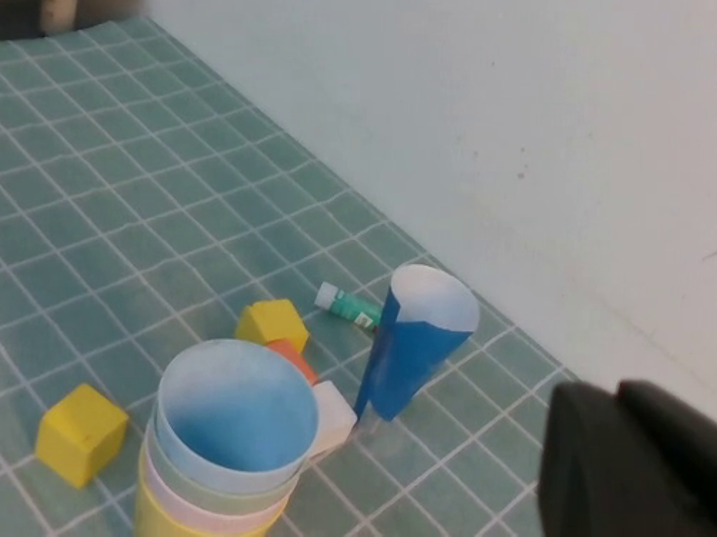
Query: I need the width of the light blue cup at pixel (237, 414).
Result: approx. 7.5 cm
Query: How far away from the viewer does the light blue cup at pixel (237, 414) sit?
Result: approx. 44.9 cm
